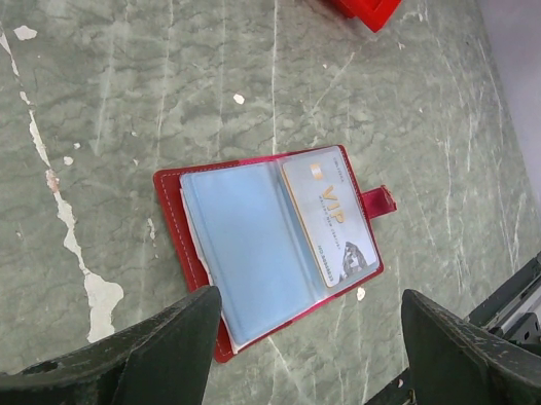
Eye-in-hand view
Question: To turn away from the red bin at [368, 14], should the wrist camera pan left or right?
Answer: left

Question: If a hand at the photo's centre reaches for the dark red card holder at [377, 203], does it go right or left?
Answer: right

